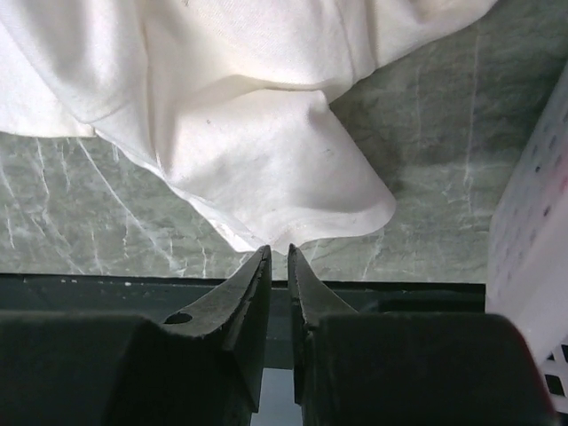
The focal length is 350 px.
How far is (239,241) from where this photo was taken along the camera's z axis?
19.9 cm

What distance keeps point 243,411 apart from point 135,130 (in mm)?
98

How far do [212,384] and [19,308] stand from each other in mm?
381

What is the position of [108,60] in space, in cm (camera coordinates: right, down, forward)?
(-5.6, -4.6, 10.6)

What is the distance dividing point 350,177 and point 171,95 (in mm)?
79

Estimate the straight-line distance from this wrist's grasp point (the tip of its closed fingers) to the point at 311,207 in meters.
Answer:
0.028

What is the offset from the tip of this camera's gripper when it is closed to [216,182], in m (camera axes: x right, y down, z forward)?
(-0.026, -0.031, 0.000)

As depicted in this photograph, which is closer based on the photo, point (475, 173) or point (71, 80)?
point (71, 80)

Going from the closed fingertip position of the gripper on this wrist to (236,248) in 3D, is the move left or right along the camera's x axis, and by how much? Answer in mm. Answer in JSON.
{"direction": "left", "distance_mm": 28}

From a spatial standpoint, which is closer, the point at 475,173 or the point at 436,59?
the point at 436,59

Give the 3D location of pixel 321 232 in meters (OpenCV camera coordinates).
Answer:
(0.015, 0.011, 0.178)

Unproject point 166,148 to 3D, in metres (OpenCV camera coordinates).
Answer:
(-0.049, -0.025, 0.136)

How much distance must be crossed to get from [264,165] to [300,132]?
0.021 m

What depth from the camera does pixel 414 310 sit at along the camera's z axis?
24.1 cm

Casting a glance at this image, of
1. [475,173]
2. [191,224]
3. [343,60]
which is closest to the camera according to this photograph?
[343,60]

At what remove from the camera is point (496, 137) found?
15.9 cm

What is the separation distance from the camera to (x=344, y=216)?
167mm

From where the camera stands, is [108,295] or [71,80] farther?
[108,295]

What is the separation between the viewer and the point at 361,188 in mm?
156

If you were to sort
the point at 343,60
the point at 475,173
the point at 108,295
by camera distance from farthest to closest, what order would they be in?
1. the point at 108,295
2. the point at 475,173
3. the point at 343,60

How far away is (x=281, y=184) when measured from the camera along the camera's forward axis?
0.500ft

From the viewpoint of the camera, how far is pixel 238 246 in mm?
206

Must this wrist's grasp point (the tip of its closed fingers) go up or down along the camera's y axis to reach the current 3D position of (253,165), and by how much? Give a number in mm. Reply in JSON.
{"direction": "up", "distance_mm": 38}

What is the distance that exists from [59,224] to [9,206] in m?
0.036

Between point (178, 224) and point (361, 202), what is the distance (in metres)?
0.127

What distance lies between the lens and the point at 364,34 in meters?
0.121

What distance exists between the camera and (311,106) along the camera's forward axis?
13.4 centimetres
